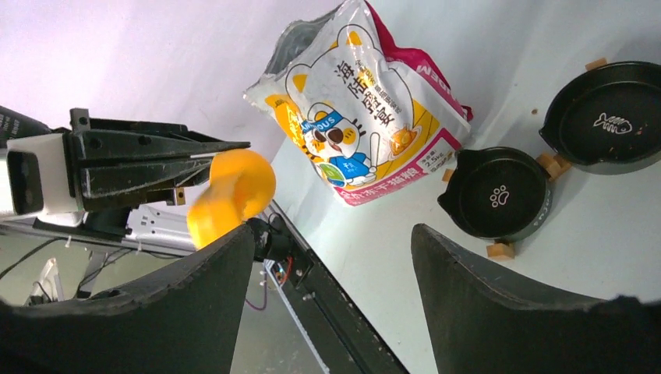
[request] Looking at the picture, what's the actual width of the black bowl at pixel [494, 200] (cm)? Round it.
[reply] Roughly 13 cm
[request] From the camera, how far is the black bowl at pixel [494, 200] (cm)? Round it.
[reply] Roughly 47 cm
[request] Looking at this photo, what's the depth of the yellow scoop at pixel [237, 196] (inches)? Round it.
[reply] Roughly 10 in
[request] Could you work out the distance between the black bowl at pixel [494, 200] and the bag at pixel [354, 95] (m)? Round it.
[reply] Roughly 0.24 m
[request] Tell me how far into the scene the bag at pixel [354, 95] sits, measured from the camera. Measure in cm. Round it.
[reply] Roughly 46 cm
